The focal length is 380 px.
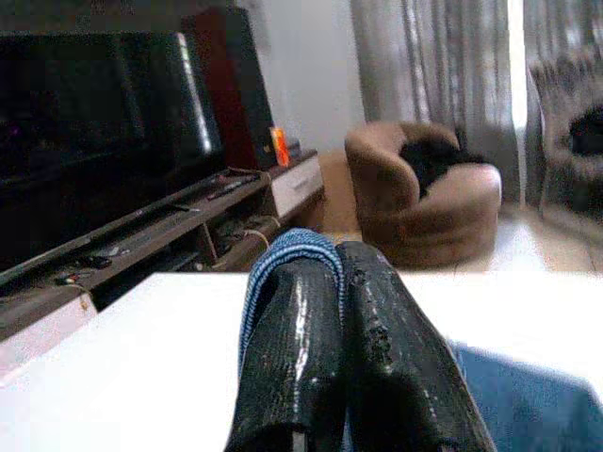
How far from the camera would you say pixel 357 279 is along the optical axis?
79mm

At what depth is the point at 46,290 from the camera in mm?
1121

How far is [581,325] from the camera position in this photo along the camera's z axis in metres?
0.43

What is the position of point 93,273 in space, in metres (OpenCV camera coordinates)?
(-0.629, 0.159, 1.165)

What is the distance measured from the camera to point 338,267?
0.08m

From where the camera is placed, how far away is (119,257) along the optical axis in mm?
1234

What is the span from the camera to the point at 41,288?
3.717 ft

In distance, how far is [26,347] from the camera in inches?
40.11

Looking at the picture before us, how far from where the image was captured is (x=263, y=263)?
0.08m

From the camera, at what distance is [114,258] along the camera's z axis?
4.031 feet

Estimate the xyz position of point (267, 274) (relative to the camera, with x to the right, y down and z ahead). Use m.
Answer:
(-0.007, 0.011, 0.079)
